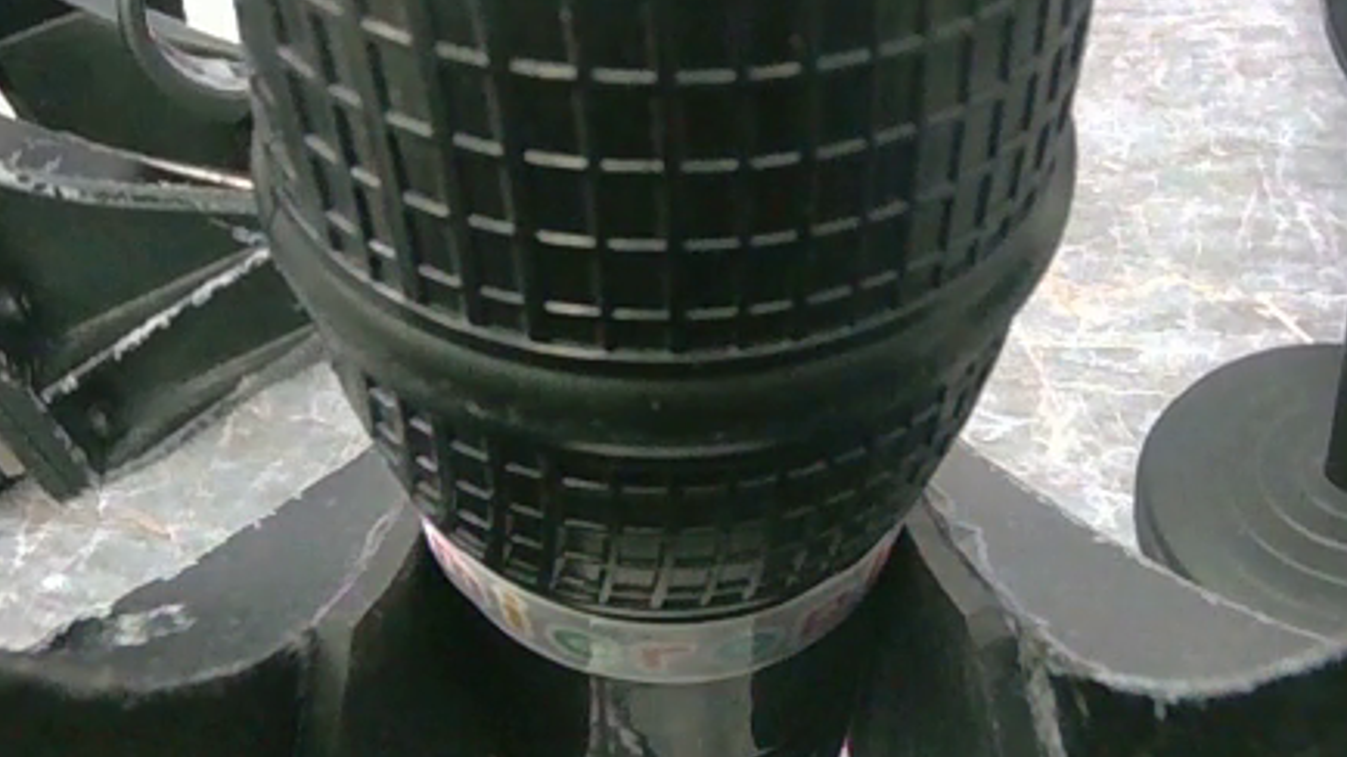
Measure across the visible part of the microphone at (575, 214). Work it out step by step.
Real span ≈ 4.5 cm
Endpoints: (265, 214), (1066, 214)
Apparent span = 1066 - 265 = 801 px
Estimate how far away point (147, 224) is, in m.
0.238
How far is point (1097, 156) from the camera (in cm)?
50.1
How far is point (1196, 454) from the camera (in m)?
0.374
